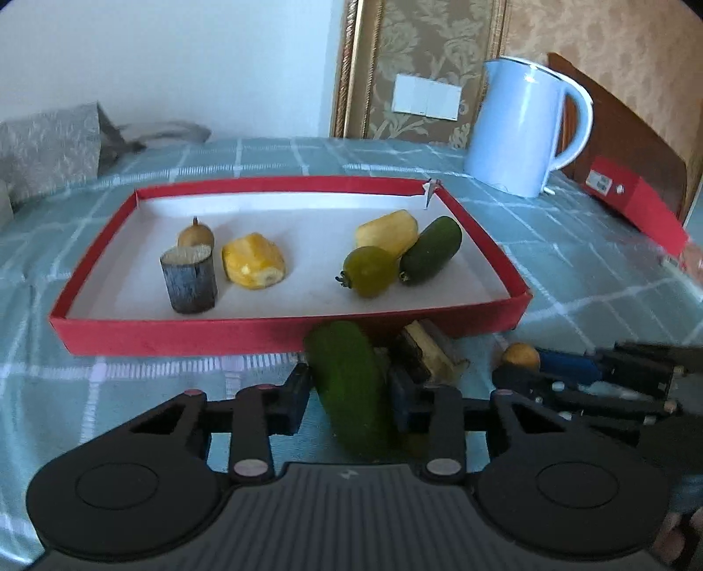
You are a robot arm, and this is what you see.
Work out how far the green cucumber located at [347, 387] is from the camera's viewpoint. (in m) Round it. 0.13 meters
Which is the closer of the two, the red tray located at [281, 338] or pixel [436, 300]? the red tray located at [281, 338]
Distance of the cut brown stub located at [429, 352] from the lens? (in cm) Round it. 16 centimeters
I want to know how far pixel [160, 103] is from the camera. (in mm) 545 millimeters
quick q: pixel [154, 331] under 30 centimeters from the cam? yes
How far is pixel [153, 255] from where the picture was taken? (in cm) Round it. 24 centimeters
